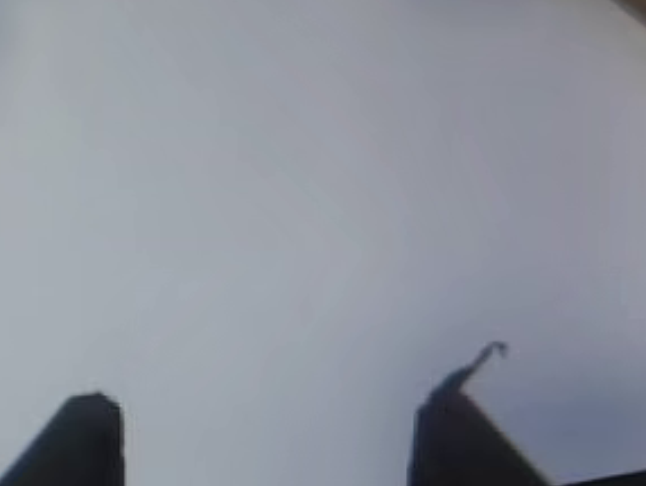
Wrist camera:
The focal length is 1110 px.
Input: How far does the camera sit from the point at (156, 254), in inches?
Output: About 10.3 inches
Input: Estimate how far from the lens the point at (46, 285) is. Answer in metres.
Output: About 0.257 metres
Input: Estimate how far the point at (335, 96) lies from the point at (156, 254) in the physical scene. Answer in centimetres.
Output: About 5.7 centimetres
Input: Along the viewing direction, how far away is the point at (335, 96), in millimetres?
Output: About 264 millimetres
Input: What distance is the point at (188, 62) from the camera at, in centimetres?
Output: About 25.2 centimetres
